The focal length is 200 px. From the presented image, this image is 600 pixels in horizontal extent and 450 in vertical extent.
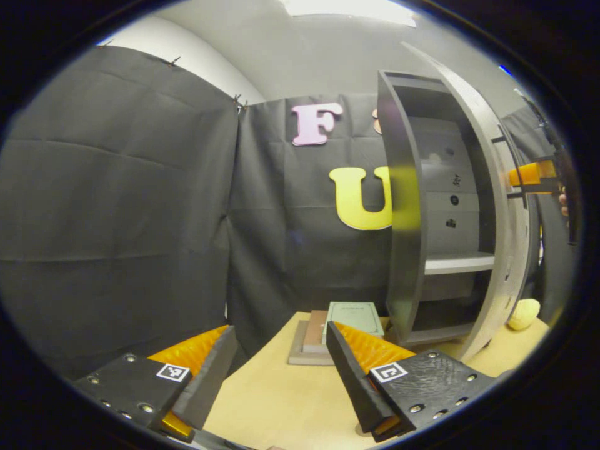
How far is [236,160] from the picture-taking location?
1.026 m

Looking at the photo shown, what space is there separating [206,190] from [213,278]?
0.469 metres

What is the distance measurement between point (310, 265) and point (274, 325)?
435mm

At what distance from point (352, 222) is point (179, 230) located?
28.75 inches

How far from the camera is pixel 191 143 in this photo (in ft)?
2.524

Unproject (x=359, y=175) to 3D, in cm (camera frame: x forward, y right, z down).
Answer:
(89.2, 28.3, -26.2)

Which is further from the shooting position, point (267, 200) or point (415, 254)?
point (267, 200)

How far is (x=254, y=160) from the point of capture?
1.010 metres

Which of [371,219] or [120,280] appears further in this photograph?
[371,219]

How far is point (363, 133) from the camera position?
0.936m

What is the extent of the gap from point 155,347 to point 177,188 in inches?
30.56

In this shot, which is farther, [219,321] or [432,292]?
[219,321]

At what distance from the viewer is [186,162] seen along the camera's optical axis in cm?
74.5

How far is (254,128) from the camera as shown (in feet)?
3.485

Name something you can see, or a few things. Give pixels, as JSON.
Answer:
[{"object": "cabinet door", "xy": [498, 207]}, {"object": "inner shelf", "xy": [457, 263]}, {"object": "light wooden table", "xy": [282, 400]}]

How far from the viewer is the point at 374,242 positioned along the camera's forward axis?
2.690ft

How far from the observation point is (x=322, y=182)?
0.925m

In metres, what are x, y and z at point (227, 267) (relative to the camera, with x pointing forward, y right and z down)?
(0.920, -0.358, 0.242)
